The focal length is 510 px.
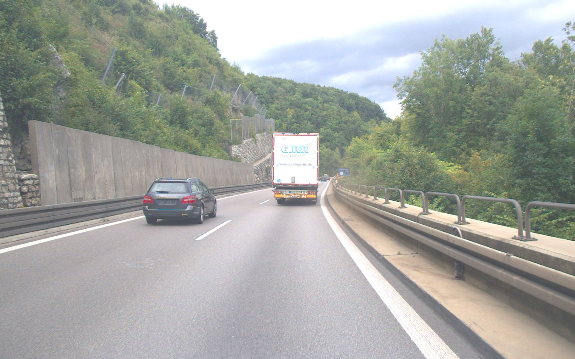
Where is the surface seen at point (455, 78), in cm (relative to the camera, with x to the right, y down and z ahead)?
(1920, -1095, 5773)

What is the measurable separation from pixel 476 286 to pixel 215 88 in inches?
2506

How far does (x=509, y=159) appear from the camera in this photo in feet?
65.0

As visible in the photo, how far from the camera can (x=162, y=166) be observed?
1107 inches

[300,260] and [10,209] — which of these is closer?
[300,260]

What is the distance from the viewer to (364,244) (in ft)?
39.9

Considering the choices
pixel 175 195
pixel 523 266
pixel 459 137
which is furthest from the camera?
pixel 459 137

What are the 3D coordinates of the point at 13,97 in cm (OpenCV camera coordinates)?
(-911, -262, 1700)

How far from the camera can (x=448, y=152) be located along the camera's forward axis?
5863cm

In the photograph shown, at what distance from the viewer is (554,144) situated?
17155 millimetres

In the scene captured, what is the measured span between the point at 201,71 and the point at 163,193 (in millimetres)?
58495

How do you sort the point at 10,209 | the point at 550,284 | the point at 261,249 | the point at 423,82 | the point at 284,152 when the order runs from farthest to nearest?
the point at 423,82
the point at 284,152
the point at 10,209
the point at 261,249
the point at 550,284

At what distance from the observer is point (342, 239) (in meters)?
13.0

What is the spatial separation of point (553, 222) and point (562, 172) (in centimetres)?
224

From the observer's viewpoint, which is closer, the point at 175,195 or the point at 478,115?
the point at 175,195

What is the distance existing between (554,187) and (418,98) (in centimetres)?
4890

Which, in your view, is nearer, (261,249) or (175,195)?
(261,249)

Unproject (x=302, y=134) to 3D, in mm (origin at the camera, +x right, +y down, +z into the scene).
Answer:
(794, -2299, 27487)

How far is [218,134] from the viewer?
6173cm

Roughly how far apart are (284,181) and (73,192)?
487 inches

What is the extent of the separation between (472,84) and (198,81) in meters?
35.1

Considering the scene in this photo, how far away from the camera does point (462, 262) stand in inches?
272

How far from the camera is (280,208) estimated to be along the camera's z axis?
26.1 metres
